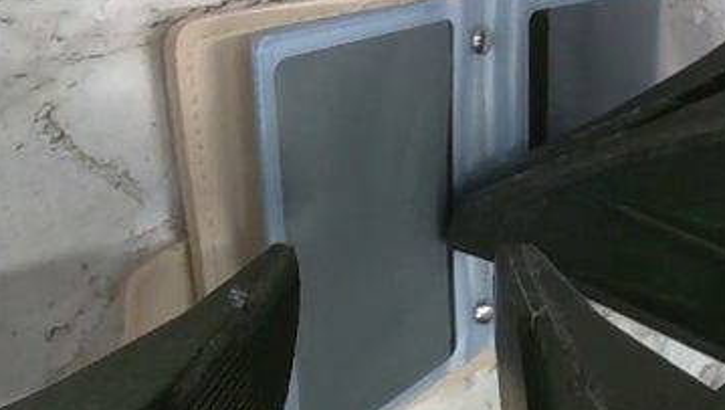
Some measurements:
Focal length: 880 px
What's the range from the camera to the surface at [677, 21]? About 26.1 centimetres
nearer the camera? the surface at [522, 255] or the surface at [548, 340] The surface at [548, 340]
In this picture, how far from the camera is the surface at [697, 146]? About 17.4 centimetres
Estimate the camera's range to the surface at [437, 308]. About 21.3 centimetres
Estimate the distance that separates the surface at [697, 146] and the surface at [437, 308]. About 7.3 centimetres
Determine the distance from the surface at [370, 279] to the surface at [522, 255]. About 6.5 centimetres
